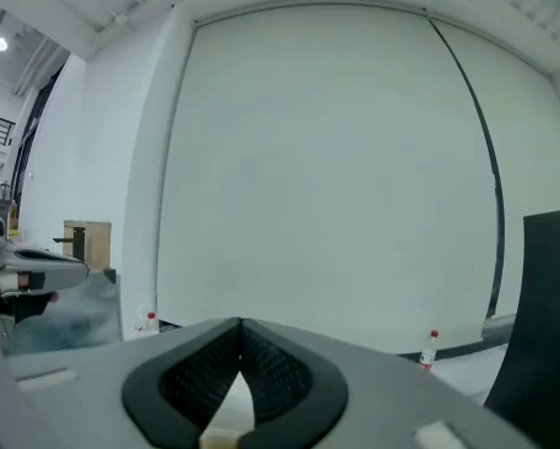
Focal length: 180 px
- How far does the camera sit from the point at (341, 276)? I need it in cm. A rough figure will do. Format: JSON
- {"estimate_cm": 73}
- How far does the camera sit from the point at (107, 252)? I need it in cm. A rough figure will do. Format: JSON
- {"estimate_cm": 60}
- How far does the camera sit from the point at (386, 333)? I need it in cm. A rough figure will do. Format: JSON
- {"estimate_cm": 70}
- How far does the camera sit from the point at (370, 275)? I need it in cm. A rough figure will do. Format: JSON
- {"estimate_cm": 72}
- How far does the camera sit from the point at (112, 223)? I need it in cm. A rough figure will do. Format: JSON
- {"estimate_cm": 61}
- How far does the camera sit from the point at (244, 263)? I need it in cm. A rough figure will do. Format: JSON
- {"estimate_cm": 76}
